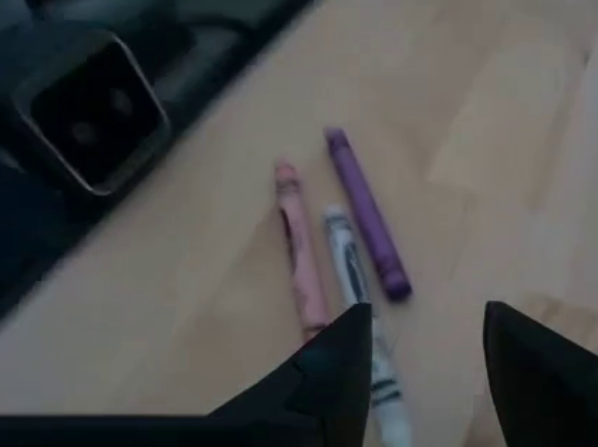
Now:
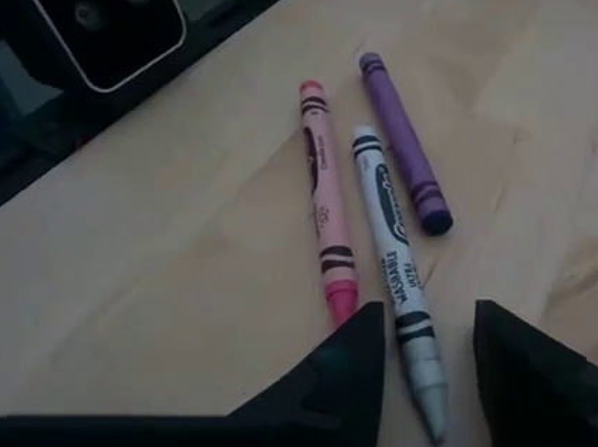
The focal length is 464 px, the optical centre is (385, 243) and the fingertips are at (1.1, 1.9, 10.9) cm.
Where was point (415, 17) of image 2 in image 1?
[372, 84]
